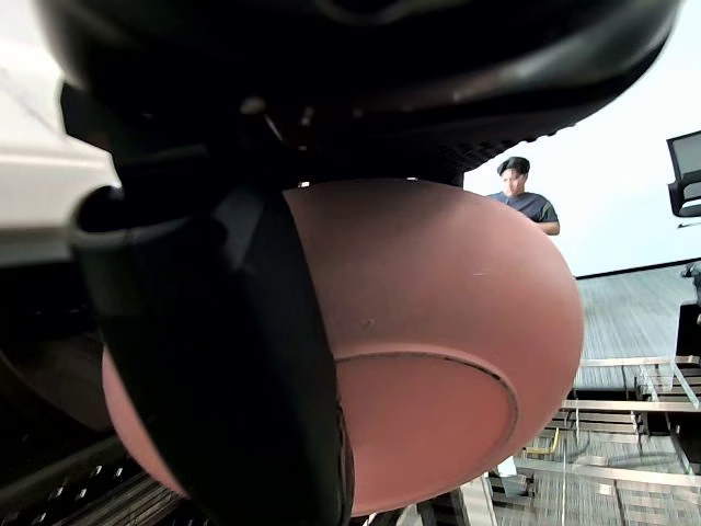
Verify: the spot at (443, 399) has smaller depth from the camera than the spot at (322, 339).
No

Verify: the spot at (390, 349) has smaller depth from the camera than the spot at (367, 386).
Yes

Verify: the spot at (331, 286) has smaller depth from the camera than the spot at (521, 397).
Yes

